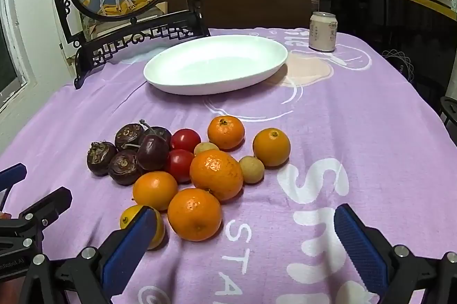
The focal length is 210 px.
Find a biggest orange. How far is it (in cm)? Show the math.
Location: (215, 172)
Edge pixels: (193, 160), (241, 187)
Apparent size = √((241 − 193)² + (187 − 160)²) = 55 px
Physical size ≈ 4.4 cm
Depth = focal length × physical size / apparent size = 210 × 4.4 / 55 = 16.8 cm
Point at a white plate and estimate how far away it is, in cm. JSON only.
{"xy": [215, 64], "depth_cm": 38.5}
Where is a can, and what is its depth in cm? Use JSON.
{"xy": [323, 24], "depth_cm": 39.2}
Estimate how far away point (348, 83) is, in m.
0.315
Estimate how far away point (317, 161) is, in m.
0.205
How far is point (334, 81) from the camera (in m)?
0.321
